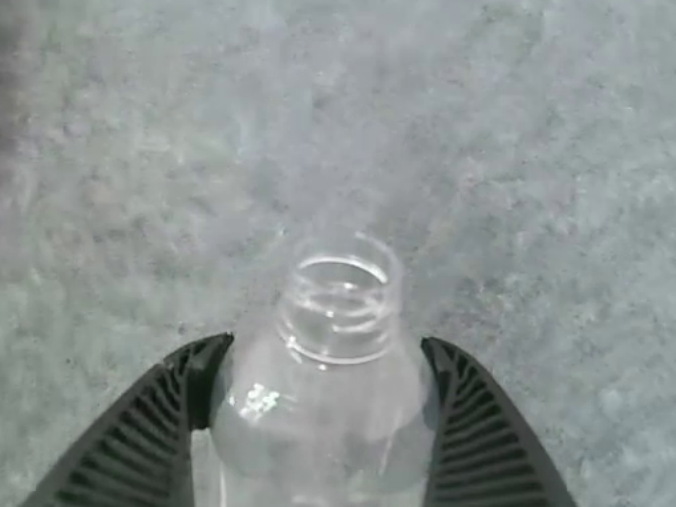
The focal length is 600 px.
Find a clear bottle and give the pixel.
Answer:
(332, 337)

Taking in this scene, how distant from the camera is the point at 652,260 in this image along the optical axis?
0.254 meters

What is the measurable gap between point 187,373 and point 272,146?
152mm

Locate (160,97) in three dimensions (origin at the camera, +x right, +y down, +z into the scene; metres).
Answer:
(-0.076, -0.067, 0.255)

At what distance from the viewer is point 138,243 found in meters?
0.241

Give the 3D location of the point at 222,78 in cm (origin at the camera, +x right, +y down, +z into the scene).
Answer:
(-5.0, -7.5, 25.9)

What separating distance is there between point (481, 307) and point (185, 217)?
126 mm

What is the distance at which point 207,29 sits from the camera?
0.263 m

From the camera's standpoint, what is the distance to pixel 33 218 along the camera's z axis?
0.240 metres

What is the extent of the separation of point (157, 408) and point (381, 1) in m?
0.223

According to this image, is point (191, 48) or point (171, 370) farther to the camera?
point (191, 48)

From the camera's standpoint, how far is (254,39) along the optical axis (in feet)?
0.866

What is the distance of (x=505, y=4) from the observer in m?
0.276

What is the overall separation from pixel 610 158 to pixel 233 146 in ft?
0.532

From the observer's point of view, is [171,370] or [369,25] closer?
[171,370]

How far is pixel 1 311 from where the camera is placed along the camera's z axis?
0.232 metres

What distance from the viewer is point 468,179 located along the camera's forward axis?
0.256 m
